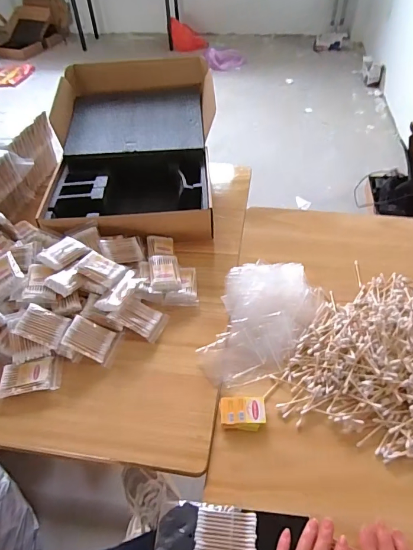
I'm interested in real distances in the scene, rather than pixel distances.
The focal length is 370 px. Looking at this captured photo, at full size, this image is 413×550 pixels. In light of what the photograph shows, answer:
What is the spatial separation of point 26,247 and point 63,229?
78 mm

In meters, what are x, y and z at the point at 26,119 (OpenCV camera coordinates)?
(-0.449, -0.387, 0.931)

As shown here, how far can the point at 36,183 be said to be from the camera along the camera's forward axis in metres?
0.97

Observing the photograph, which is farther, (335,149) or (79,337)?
(335,149)

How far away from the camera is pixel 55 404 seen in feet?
1.86

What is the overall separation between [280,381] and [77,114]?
88.1cm

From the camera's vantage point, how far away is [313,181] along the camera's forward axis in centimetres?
195.5

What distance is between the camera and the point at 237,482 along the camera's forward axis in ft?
1.61

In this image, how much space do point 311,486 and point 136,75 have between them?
116.8cm

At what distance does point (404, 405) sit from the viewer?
54.0cm

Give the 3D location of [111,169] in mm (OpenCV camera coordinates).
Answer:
(-232, -258, 914)

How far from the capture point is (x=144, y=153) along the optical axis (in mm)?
921

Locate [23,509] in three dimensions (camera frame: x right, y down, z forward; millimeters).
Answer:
(-430, 551, 878)

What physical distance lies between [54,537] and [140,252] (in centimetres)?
77.0

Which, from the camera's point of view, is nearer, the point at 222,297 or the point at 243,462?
the point at 243,462

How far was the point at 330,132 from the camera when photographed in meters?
2.37

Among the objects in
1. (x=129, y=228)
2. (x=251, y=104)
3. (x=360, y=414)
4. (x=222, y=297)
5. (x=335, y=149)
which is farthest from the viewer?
(x=251, y=104)

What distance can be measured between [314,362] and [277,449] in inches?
5.84

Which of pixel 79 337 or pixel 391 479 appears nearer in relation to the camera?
pixel 391 479

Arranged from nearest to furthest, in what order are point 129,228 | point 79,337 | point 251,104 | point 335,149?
1. point 79,337
2. point 129,228
3. point 335,149
4. point 251,104

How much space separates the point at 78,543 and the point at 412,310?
3.175 feet

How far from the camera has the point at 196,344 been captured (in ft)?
2.05

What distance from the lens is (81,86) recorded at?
109.9cm
